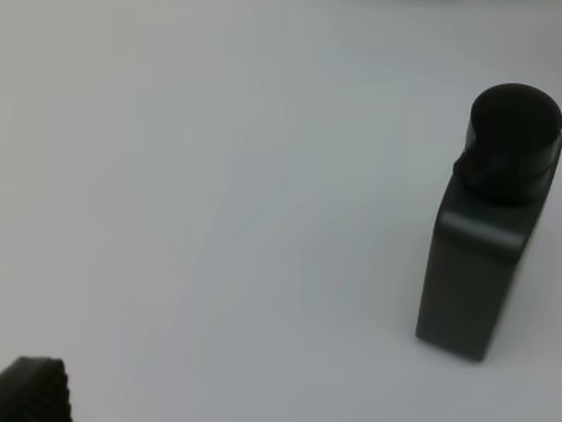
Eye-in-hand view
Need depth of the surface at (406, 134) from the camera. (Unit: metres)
0.450
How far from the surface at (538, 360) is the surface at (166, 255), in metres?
0.180
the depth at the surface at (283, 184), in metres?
0.436
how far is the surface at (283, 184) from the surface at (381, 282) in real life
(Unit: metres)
0.073
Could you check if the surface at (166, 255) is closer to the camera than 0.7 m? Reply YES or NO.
YES
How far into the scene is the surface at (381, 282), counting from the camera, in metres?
0.404
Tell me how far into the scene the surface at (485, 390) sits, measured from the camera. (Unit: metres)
0.374
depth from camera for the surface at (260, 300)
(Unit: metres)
0.402
